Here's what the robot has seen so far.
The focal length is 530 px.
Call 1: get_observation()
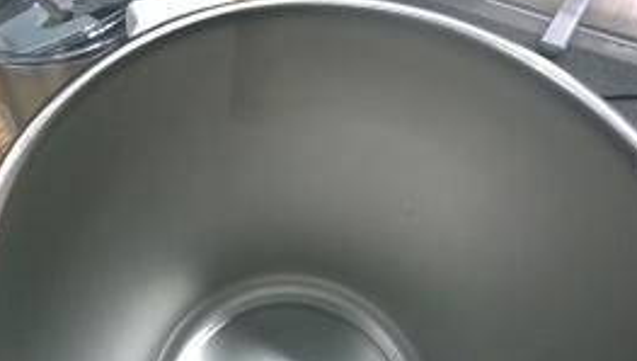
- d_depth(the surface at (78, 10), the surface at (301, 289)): 0.10 m
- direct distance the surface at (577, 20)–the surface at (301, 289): 1.76 m
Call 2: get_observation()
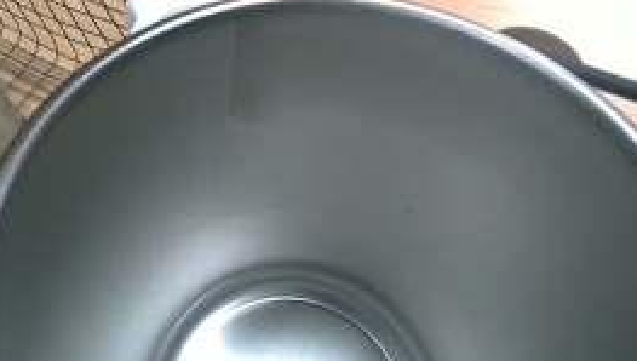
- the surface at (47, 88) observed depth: 0.25 m
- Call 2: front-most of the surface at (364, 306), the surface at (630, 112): the surface at (364, 306)
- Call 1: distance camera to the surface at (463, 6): 1.67 m
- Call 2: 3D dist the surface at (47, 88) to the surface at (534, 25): 0.25 m
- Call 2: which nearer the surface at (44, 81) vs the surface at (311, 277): the surface at (311, 277)
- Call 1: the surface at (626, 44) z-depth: 1.62 m
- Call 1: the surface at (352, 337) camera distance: 0.11 m
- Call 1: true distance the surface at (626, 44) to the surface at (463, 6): 0.48 m
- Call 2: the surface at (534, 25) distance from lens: 0.28 m
